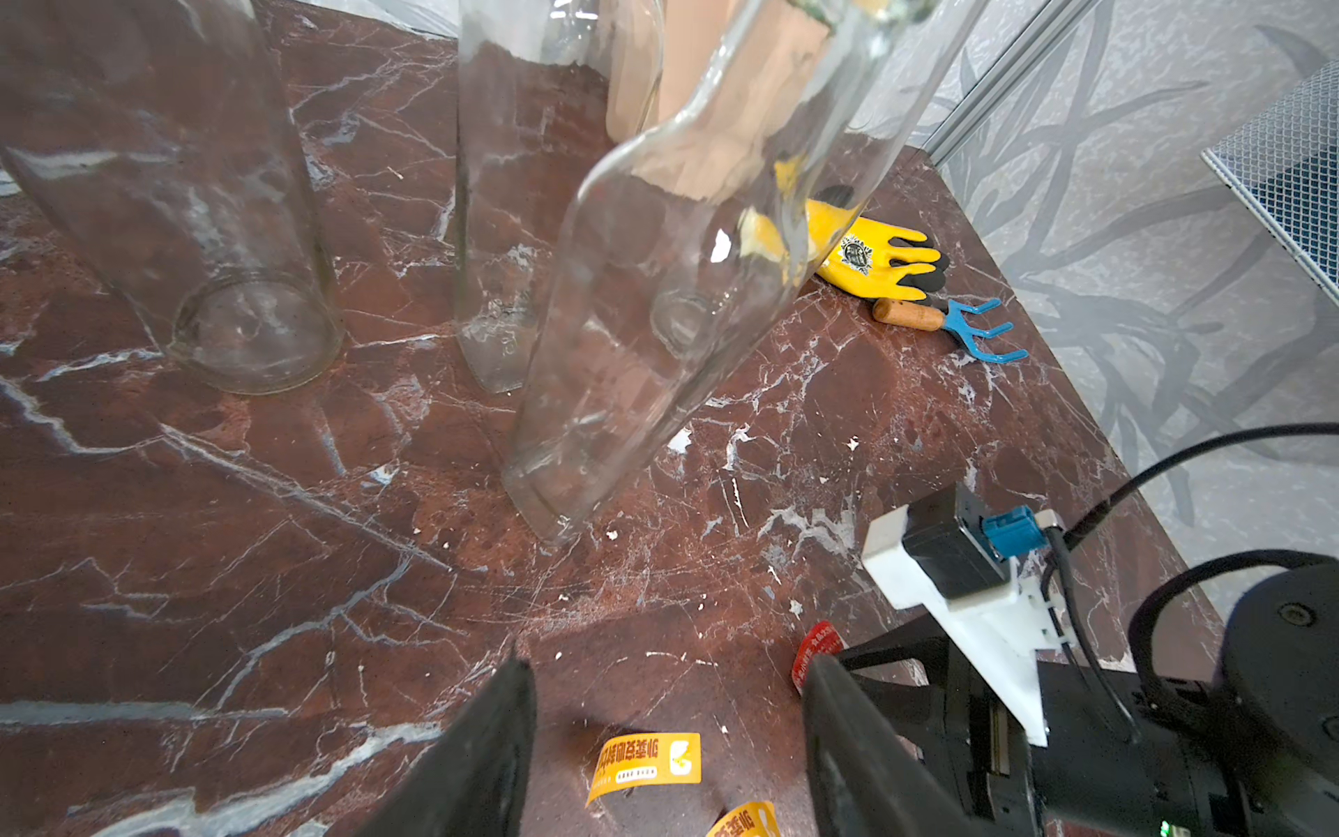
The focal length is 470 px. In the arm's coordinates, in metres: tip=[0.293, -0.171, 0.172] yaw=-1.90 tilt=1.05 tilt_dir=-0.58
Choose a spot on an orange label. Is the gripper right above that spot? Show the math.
Orange label: pixel (648, 757)
Spot straight below the gripper: (532, 698)
Error right in the image ≈ 0.060 m
Error up in the image ≈ -0.023 m
Image right, in the arm's axes = (cos(yaw), sin(yaw)) = (cos(-1.90), sin(-1.90)) = (-0.323, -0.946)
Image up, in the arm's axes = (-sin(yaw), cos(yaw)) = (0.946, -0.323)
Move = error right × image right + error up × image up = 0.060 × (-0.323, -0.946) + (-0.023) × (0.946, -0.323) = (-0.041, -0.049) m
New position = tip + move = (0.293, -0.171) + (-0.041, -0.049) = (0.252, -0.220) m
Length of the move = √((-0.041)² + (-0.049)²) = 0.064 m
Lined up (within 0.02 m)? 0.064 ≥ 0.02, so no
